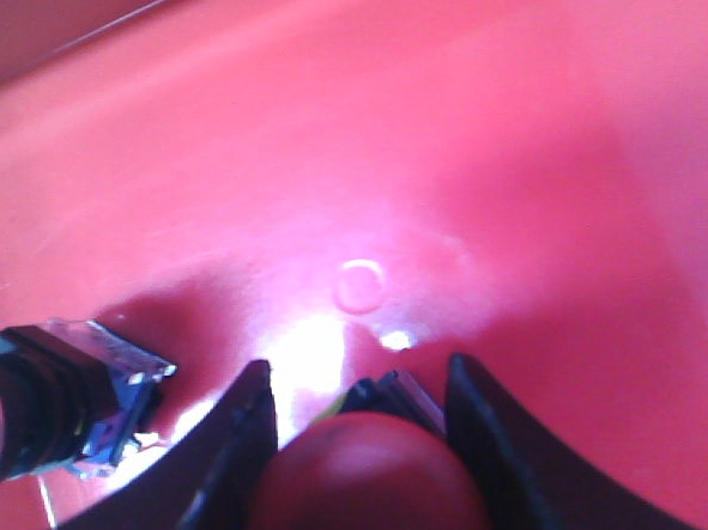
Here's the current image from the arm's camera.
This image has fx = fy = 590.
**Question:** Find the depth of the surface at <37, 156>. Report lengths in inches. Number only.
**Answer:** 7.4

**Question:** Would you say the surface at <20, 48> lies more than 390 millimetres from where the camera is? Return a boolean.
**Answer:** False

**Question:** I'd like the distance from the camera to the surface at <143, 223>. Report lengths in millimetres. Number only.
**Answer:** 181

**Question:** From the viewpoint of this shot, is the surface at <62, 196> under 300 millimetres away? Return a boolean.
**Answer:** True

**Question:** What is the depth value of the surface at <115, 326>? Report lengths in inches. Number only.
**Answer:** 7.1

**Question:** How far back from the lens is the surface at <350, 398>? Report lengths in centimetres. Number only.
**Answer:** 14.2

